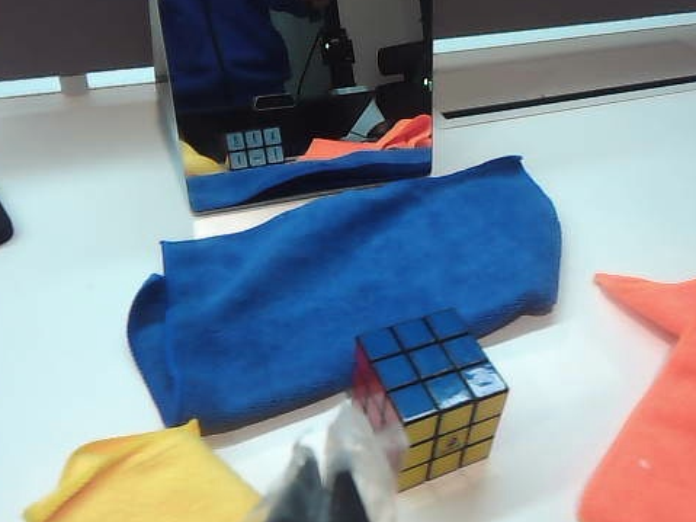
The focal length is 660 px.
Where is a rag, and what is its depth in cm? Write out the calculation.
Location: (348, 282)
Endpoints: (132, 354), (561, 235)
Span in the image = sqrt((561 - 132)**2 + (354 - 235)**2) = 445 px
True span ~ 29.5 cm
Distance from the camera = focal length * true span / span in the image = 660 * 29.5 / 445 = 43.8 cm
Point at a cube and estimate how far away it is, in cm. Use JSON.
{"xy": [432, 394], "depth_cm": 30.7}
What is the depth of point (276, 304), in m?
0.408
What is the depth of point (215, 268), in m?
0.434
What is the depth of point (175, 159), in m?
0.543
